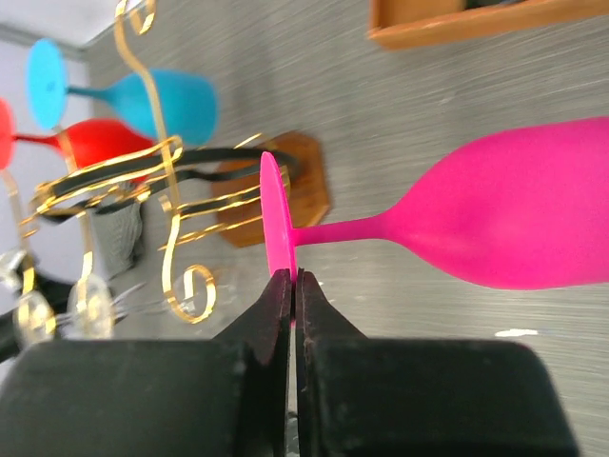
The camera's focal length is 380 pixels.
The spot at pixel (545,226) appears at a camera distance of 5.4 in.
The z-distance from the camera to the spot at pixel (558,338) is 13.5 in.
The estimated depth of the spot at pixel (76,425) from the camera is 1.2 in.
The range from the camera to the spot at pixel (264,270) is 22.0 in.
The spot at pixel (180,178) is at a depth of 13.6 in.
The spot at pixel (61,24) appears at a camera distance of 30.3 in.
